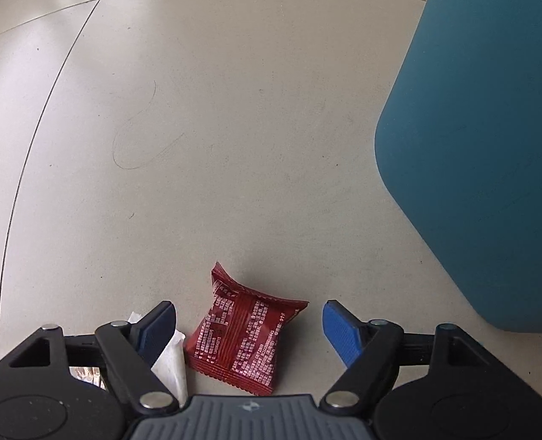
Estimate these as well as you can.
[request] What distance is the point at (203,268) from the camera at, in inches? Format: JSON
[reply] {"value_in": 8.2}
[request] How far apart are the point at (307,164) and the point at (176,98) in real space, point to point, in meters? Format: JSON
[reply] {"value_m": 0.126}
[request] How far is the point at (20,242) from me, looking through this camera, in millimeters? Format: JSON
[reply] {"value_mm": 206}
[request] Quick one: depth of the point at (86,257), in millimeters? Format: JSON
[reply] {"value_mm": 206}
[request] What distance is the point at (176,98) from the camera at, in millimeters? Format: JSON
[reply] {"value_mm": 250}
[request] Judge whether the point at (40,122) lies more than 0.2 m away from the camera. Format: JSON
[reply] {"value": true}
